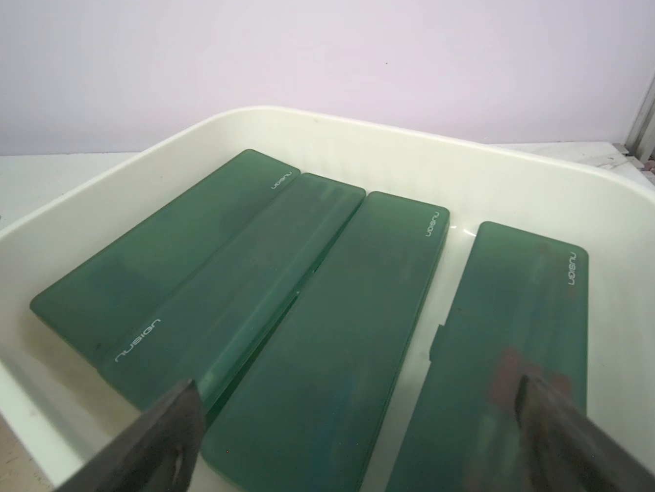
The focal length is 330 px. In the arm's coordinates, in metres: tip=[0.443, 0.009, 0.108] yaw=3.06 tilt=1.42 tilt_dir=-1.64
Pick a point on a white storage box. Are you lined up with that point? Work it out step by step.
White storage box: pixel (653, 235)
Going straight down, the gripper lands at: (365, 487)
Offset right in the picture ≈ 0.161 m
Offset up in the picture ≈ 0.091 m
Picture right, in the arm's axes = (cos(yaw), sin(yaw)) = (cos(3.06), sin(3.06)) = (-0.997, 0.082)
Picture up, in the arm's axes = (-sin(yaw), cos(yaw)) = (-0.082, -0.997)
Move = offset right * picture right + offset up * picture up = 0.161 * (-0.997, 0.082) + 0.091 * (-0.082, -0.997) = (-0.168, -0.078) m
New position = tip + move = (0.443, 0.009) + (-0.168, -0.078) = (0.275, -0.069) m
Distance to move = sqrt((-0.168)^2 + (-0.078)^2) = 0.185 m
Lined up (within 0.02 m)? 0.185 >= 0.02, so no
